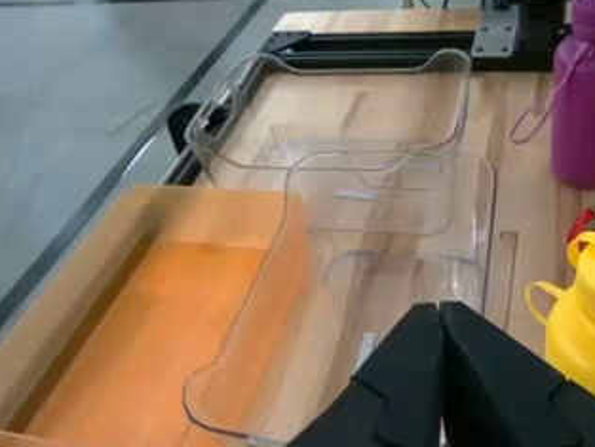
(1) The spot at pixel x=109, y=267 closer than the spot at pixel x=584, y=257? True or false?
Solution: False
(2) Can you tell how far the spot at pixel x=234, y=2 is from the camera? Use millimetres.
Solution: 3344mm
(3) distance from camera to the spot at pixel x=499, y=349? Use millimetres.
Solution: 82mm
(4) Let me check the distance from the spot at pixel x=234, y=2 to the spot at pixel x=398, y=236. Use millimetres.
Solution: 3045mm
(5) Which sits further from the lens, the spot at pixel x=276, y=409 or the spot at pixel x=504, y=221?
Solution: The spot at pixel x=504, y=221
